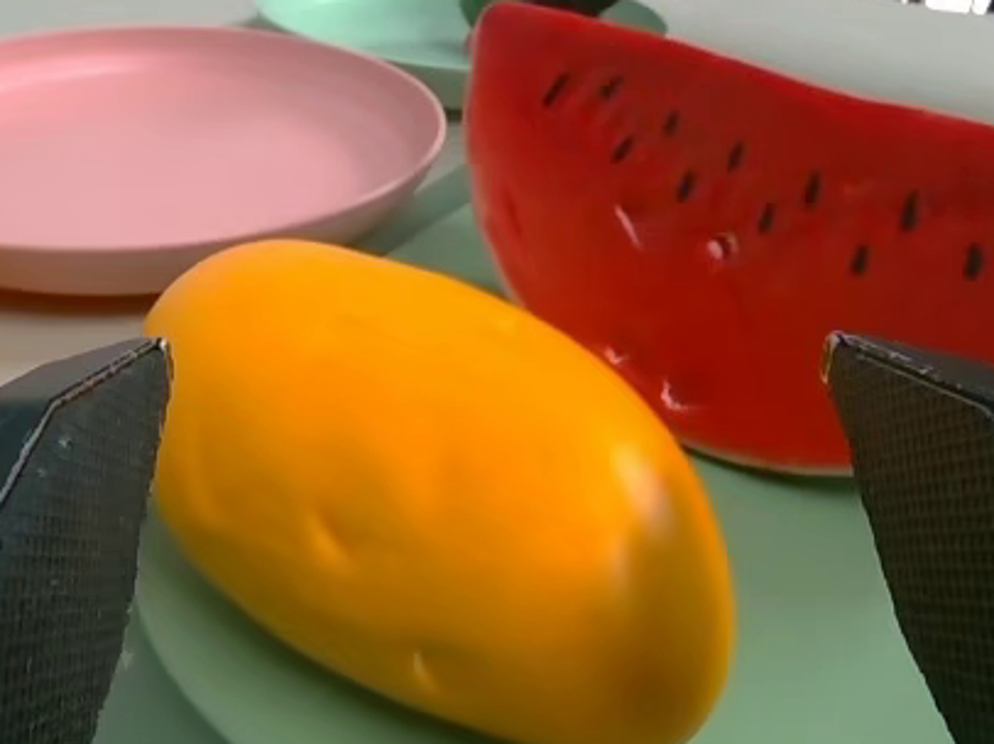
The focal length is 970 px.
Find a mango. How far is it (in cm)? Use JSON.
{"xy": [417, 483], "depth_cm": 11.8}
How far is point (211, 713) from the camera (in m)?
0.139
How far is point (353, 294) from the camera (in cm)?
14.3
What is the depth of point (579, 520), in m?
0.111
